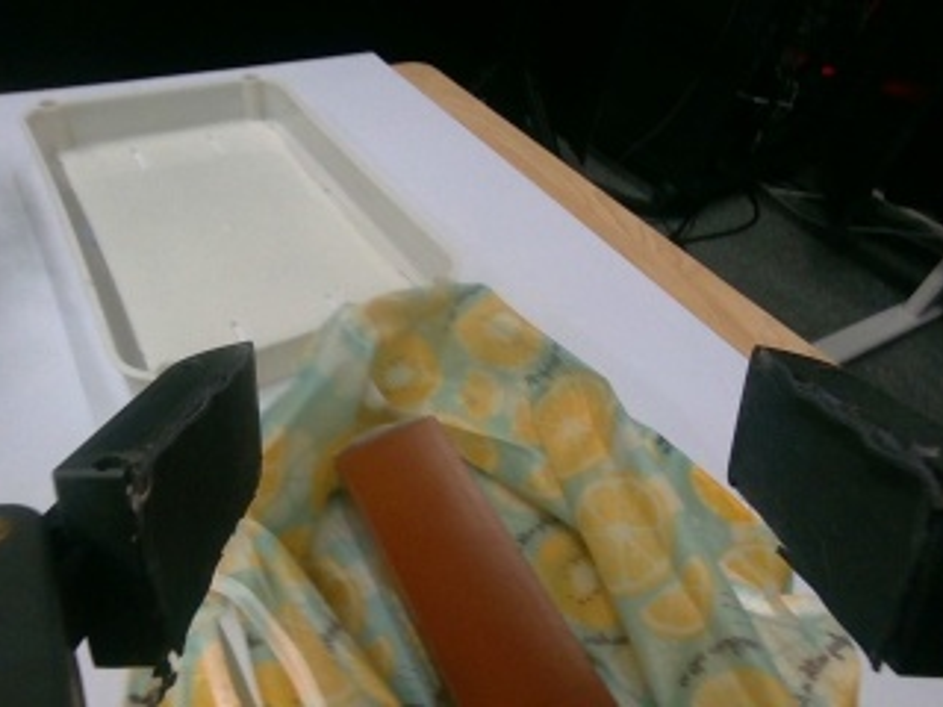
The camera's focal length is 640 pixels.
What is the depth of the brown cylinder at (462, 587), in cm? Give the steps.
Physical size: about 4.8 cm
Endpoints: (412, 618), (520, 553)
Size in pixels = sqrt((520 - 412)^2 + (618 - 553)^2) = 126 px
Depth = focal length * physical size / size in pixels = 640 * 4.8 / 126 = 24.4 cm
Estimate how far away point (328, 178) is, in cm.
51.4
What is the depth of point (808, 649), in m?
0.279
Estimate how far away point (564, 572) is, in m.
0.296
